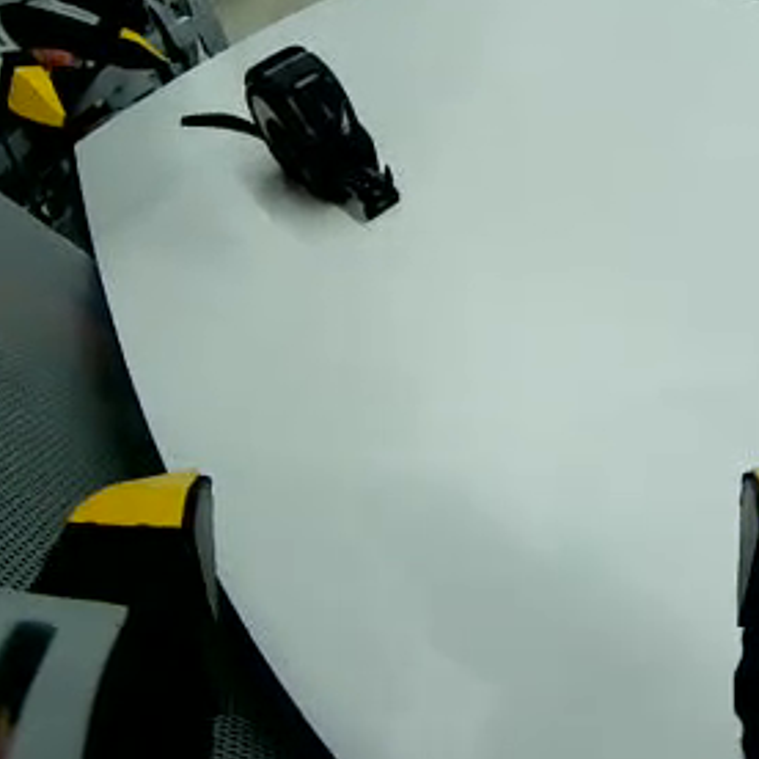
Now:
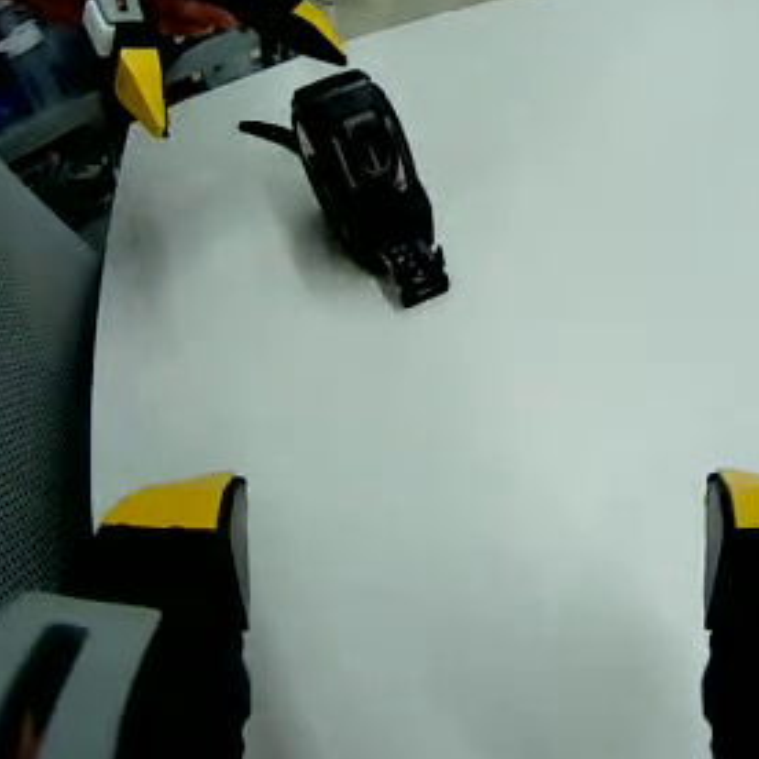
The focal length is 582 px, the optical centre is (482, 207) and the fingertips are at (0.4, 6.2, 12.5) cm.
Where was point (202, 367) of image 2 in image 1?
[201, 321]
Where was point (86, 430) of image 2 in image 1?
[130, 391]
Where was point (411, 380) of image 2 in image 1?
[377, 311]
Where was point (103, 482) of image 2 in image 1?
[154, 422]
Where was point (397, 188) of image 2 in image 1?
[343, 132]
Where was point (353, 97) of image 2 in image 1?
[295, 67]
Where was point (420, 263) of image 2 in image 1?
[374, 184]
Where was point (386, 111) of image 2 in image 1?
[325, 72]
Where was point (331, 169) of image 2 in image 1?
[289, 125]
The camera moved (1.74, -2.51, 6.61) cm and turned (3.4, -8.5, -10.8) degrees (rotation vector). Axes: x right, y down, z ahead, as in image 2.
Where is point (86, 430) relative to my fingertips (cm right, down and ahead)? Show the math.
In image 1: (130, 391)
Lens distortion: too large to triangulate
Depth by eye ~ 23.2 cm
Right of the camera ~ -20.3 cm
Down from the camera ~ 11.5 cm
Offset = (right, down, depth) - fingertips = (-20.3, 11.5, 23.2) - (0.4, 6.2, 12.5) = (-20.7, 5.3, 10.7) cm
If I closed now, would that point be between the fingertips? no
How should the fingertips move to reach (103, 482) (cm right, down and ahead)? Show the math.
In image 1: (154, 422)
Lens distortion: too large to triangulate
Depth by eye ~ 18.3 cm
Right of the camera ~ -15.7 cm
Down from the camera ~ 11.4 cm
Offset = (right, down, depth) - fingertips = (-15.7, 11.4, 18.3) - (0.4, 6.2, 12.5) = (-16.1, 5.2, 5.8) cm
If I closed now, would that point be between the fingertips? no
